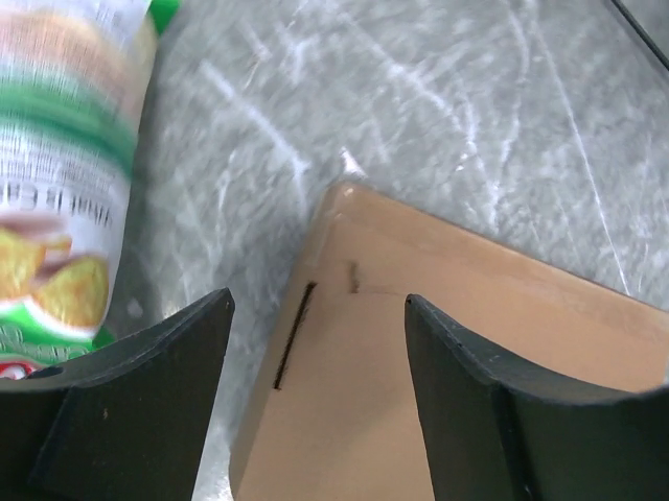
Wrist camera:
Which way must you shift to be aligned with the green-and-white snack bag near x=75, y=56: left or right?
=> Left.
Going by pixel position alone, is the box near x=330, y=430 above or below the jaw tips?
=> Below.
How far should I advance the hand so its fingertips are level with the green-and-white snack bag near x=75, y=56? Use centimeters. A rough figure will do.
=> 11 cm.
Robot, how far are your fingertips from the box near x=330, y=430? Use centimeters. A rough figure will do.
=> 11 cm.
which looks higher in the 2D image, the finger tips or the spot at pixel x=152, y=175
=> The spot at pixel x=152, y=175.
